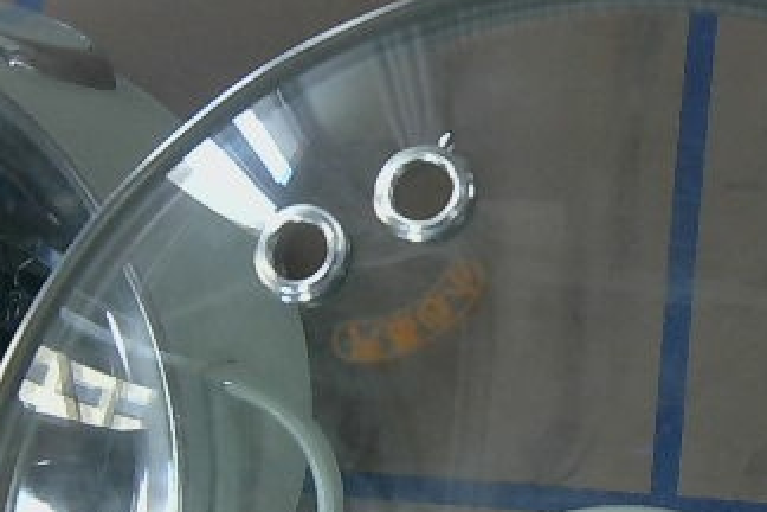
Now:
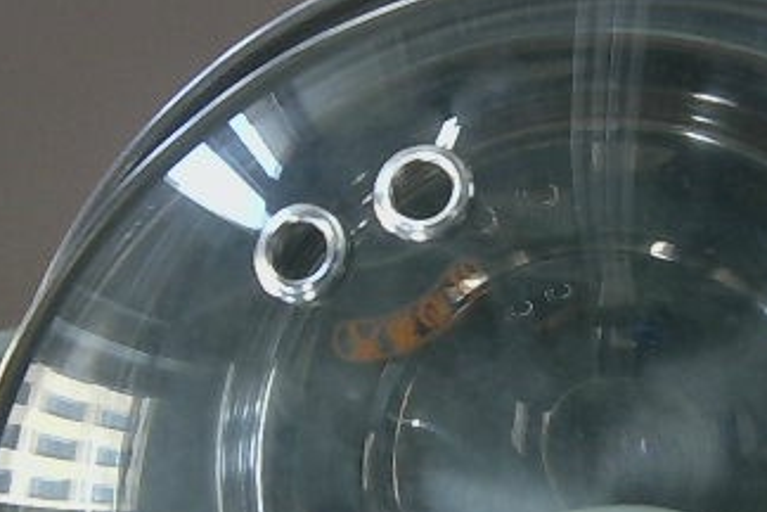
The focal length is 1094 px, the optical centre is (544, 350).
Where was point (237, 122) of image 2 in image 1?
moved
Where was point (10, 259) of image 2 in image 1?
out of view
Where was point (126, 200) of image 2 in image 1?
moved
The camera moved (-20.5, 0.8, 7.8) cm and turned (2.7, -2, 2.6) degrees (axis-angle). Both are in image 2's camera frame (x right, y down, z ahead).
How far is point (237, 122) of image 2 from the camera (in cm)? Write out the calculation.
In image 1: it moved, so can't triangulate
Estimated depth ≈ 19.2 cm
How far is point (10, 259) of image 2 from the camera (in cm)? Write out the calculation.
In image 1: out of view, so can't triangulate
Estimated depth ≈ 35.1 cm
